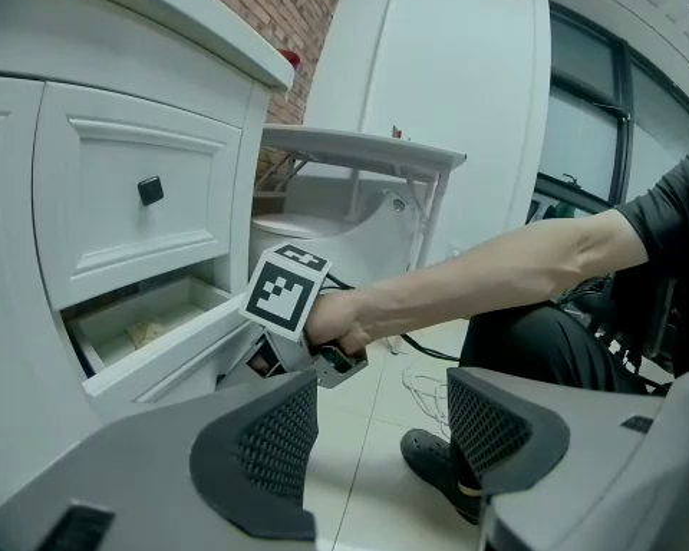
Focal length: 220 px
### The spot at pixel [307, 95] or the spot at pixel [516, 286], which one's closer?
the spot at pixel [516, 286]

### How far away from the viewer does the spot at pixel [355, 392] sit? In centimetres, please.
around 61 cm

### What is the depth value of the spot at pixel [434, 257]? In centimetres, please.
around 108 cm

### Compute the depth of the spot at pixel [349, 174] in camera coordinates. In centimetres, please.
around 108 cm

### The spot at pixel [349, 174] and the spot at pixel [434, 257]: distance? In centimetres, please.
around 64 cm

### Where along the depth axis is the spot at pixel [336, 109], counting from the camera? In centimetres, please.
around 102 cm

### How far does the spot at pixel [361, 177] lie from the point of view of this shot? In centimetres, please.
around 107 cm

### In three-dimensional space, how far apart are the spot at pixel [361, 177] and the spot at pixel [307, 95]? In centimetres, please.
around 61 cm

